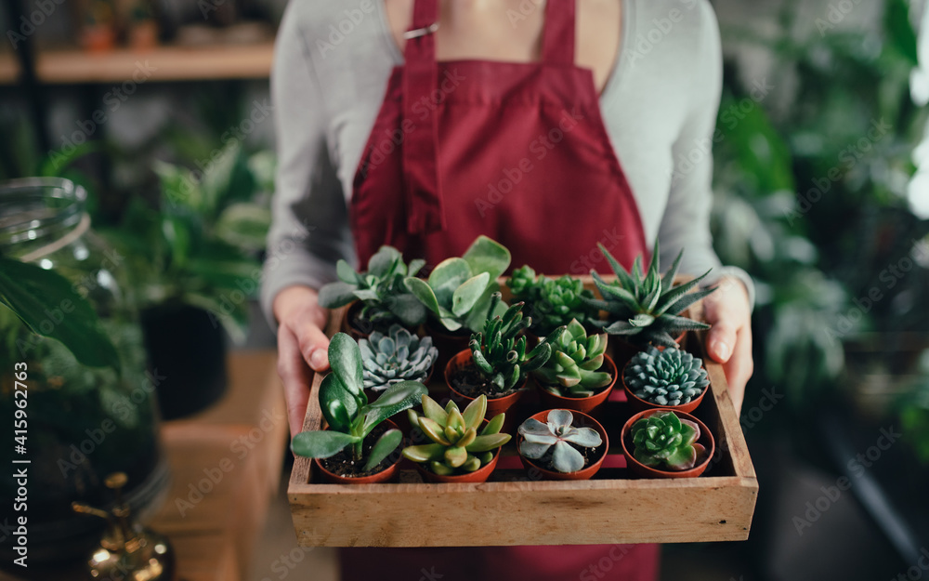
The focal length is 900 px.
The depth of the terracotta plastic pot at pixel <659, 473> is 568 mm.
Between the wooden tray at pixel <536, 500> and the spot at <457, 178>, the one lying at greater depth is the spot at <457, 178>.
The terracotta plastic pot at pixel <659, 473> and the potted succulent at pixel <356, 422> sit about 195 mm from each other.
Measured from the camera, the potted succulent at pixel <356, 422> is 577 mm away.
